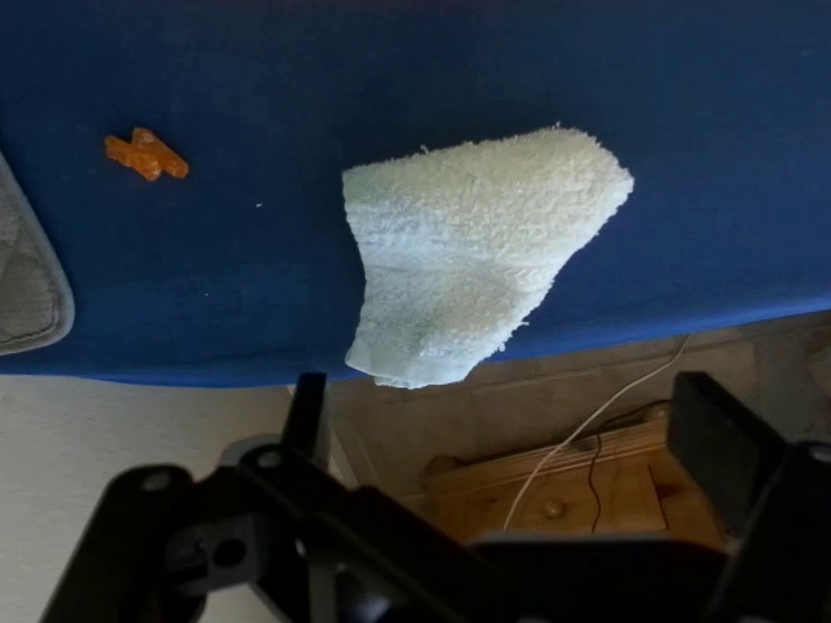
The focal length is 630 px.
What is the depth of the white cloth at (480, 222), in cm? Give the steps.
Actual span ≈ 10.0 cm
Endpoints: (467, 141), (502, 349)
Apparent span = √((502 - 467)² + (349 - 141)²) = 211 px
Distance = focal length × actual span / apparent span = 630 × 10.0 / 211 = 29.9 cm
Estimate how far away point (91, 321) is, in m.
0.375
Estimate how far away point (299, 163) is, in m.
0.312
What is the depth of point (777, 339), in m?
1.199
